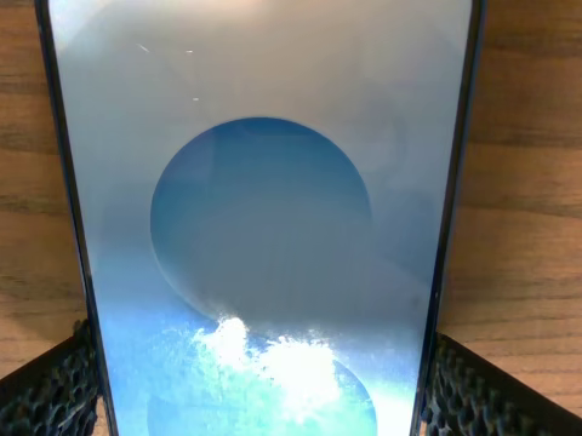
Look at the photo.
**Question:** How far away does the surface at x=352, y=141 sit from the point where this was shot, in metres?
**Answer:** Estimated at 0.077 m.

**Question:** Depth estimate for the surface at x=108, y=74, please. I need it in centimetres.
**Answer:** Its depth is about 7.0 cm.

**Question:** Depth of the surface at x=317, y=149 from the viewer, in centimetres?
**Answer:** Maybe 7.7 cm.

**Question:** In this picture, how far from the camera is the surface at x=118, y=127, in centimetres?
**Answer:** 7.2 cm or so.

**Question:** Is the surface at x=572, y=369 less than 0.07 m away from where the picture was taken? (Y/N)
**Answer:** N.

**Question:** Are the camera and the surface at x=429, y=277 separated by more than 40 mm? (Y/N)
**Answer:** Y.

